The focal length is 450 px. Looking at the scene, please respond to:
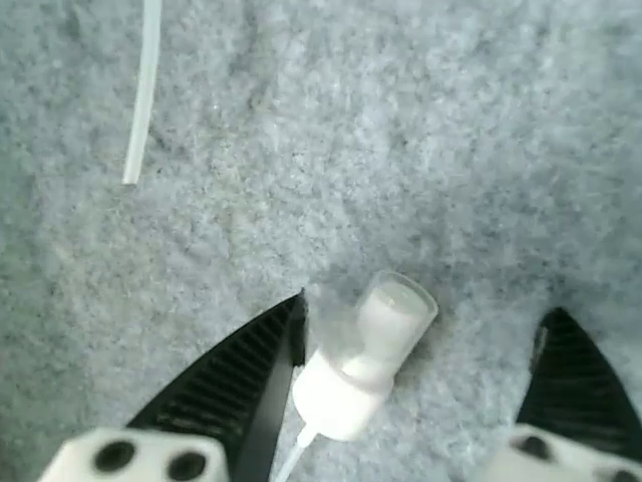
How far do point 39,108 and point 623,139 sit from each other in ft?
0.49

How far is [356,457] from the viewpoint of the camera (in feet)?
0.47

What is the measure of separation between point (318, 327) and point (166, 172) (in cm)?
6.1

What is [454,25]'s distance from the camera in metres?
0.09

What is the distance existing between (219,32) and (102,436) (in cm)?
8.9

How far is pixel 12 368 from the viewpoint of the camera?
0.18m

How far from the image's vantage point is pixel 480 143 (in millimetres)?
101

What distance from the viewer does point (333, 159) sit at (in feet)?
0.37

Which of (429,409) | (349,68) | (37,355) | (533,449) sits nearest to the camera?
(533,449)

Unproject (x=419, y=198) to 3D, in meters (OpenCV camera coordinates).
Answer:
(0.024, -0.010, 0.109)

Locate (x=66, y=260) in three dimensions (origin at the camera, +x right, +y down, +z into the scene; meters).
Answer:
(-0.083, 0.007, 0.149)

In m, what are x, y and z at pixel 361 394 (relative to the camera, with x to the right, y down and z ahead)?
(0.010, 0.039, 0.115)

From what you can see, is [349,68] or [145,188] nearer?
[349,68]

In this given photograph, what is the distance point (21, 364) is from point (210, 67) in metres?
0.14

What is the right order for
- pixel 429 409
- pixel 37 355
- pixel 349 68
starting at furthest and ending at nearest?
pixel 37 355
pixel 429 409
pixel 349 68

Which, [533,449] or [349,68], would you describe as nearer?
[533,449]

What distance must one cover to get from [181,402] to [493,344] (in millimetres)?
77

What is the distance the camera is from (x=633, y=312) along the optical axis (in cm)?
10.5

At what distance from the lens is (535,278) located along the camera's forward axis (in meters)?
0.11

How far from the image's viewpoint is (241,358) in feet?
0.33

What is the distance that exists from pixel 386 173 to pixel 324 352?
0.158ft

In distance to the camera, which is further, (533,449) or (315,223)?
(315,223)

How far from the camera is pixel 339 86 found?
10.5cm
